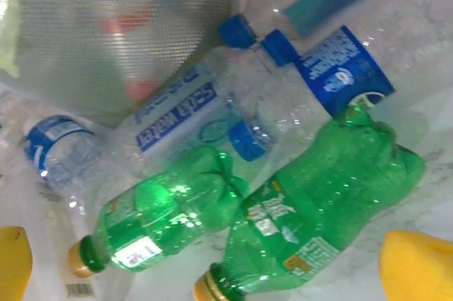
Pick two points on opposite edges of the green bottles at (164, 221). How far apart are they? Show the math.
True size ≈ 5.8 cm
Opposite edges: (140, 182), (182, 249)
Size in pixels = √((182 − 140)² + (249 − 182)²) = 79 px
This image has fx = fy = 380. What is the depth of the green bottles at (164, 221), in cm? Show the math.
Distance from the camera = focal length × true size / size in pixels = 380 × 5.8 / 79 = 27.9 cm
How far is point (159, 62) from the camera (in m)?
0.297
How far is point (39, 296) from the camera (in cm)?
36.9
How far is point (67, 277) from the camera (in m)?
0.308
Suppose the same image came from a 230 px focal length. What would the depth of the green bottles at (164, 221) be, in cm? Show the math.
Distance from the camera = focal length × true size / size in pixels = 230 × 5.8 / 79 = 16.9 cm
